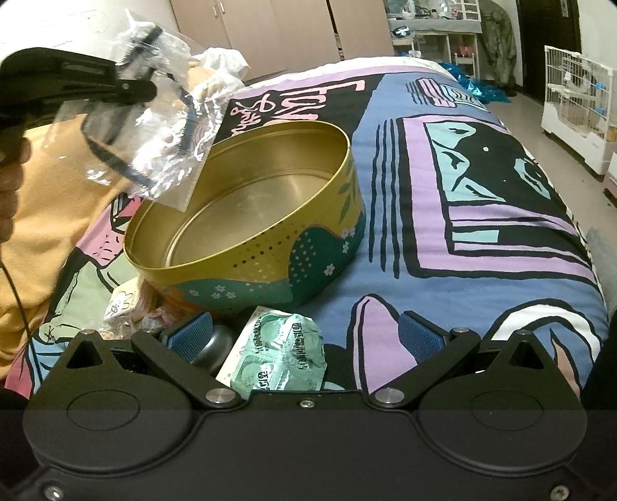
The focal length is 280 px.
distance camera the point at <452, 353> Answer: 7.1 cm
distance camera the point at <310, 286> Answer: 24.7 cm
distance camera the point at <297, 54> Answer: 181.0 cm
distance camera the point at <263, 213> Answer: 37.8 cm
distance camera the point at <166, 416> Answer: 4.5 cm
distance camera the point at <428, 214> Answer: 28.1 cm
